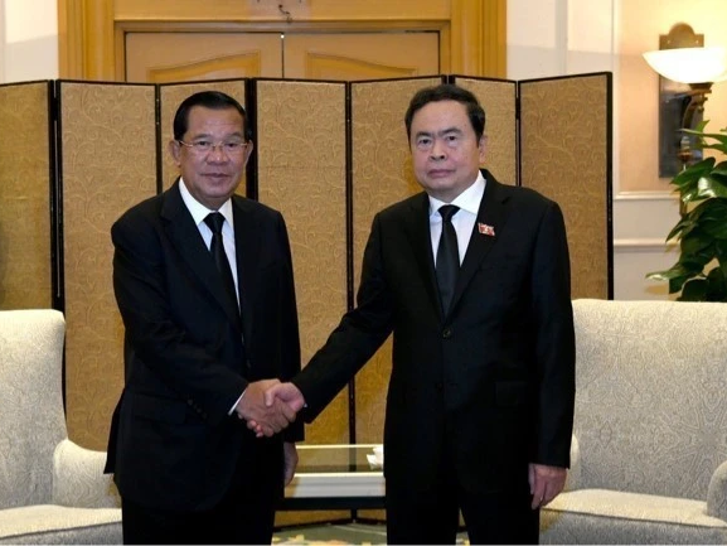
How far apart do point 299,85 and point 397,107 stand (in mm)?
399

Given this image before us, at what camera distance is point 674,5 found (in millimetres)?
6403

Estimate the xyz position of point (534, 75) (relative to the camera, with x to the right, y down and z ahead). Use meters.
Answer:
(0.85, -0.98, 6.38)

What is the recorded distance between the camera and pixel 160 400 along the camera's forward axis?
2777mm

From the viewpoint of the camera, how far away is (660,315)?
4068mm

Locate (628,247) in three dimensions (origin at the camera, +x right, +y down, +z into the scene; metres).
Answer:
(1.32, -0.13, 6.39)

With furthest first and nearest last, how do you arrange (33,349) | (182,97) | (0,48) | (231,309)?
(0,48) → (182,97) → (33,349) → (231,309)

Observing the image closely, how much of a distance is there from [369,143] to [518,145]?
644mm

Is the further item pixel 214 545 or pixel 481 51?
pixel 481 51

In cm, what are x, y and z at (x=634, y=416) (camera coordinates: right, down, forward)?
(85, 45, 402)

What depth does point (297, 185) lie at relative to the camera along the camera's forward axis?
5.09 m

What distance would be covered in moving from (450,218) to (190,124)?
0.62 m

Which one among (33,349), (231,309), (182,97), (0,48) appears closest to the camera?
(231,309)

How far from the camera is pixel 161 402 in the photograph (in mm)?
2773

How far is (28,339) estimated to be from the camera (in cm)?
387

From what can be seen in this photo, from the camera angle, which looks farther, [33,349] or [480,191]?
[33,349]

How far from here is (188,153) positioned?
2.87 m

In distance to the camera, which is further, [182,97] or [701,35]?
[701,35]

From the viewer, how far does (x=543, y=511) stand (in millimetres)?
3649

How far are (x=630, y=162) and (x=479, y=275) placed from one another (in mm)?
3923

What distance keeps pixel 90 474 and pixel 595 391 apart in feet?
5.25

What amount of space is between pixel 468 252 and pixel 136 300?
0.73m

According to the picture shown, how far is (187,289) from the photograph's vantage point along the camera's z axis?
2.79 m
